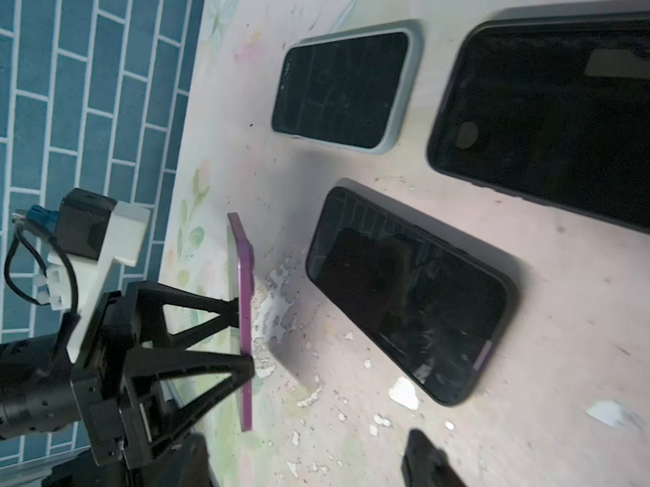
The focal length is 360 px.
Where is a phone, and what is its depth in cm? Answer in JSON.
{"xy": [430, 303], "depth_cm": 20.4}
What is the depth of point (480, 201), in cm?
19.5
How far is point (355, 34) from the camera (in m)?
0.260
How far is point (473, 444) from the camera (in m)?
0.191
